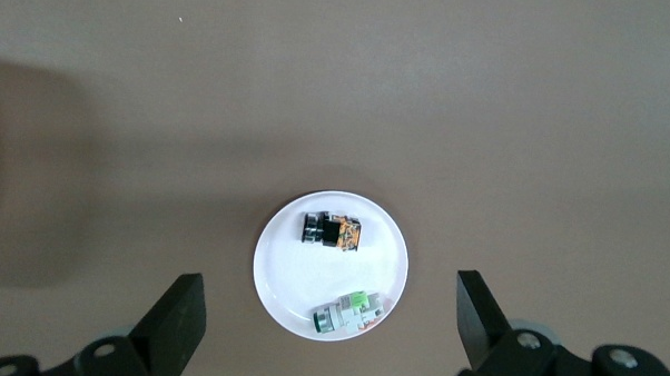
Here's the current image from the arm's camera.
The white plate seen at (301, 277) is on the left or the right of the end effector?
=> left
How far should the end effector advance along its axis to be level with the white plate in cm? Roughly is fine. Write numbers in words.
=> thirty-four centimetres
